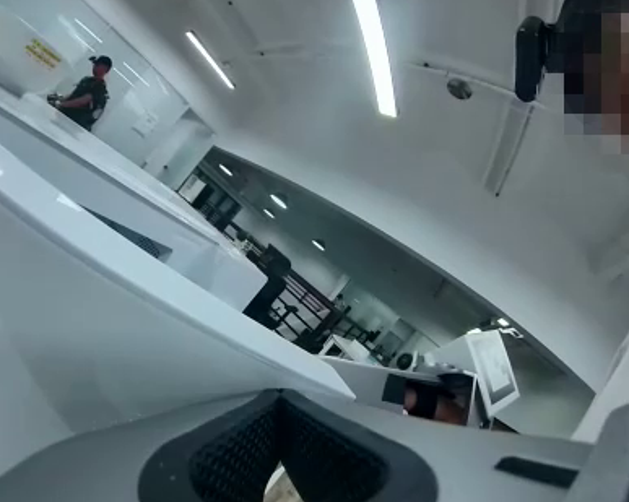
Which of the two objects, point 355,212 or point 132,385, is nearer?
point 132,385

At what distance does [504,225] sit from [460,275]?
830 millimetres

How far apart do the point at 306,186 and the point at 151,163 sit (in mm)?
3234

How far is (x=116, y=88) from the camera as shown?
301.5 cm

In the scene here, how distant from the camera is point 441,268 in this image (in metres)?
2.841

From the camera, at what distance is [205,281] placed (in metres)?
0.259

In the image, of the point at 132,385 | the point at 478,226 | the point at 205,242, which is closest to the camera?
the point at 132,385

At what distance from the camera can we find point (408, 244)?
304.2cm

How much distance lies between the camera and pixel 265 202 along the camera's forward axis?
196.15 inches

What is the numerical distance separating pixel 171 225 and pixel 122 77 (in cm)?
515.3

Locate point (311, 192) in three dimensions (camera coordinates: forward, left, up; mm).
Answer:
(3718, 40, 894)

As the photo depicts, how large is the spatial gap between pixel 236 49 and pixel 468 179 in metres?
4.281

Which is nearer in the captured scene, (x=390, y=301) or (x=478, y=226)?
(x=478, y=226)

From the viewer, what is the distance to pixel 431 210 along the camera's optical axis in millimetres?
3024

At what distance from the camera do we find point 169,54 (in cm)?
341.2

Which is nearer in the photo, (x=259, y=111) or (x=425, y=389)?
(x=425, y=389)

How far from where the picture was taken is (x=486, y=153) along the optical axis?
2.557m

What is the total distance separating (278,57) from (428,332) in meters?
5.100

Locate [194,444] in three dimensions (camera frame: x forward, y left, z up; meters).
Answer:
(0.056, 0.035, -0.059)

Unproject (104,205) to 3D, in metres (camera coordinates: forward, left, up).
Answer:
(0.155, 0.167, 0.041)

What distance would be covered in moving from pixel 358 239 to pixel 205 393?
4421mm

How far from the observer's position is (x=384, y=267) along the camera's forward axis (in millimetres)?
4267

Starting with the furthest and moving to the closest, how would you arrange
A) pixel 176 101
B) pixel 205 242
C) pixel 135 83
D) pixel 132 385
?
pixel 176 101, pixel 135 83, pixel 205 242, pixel 132 385
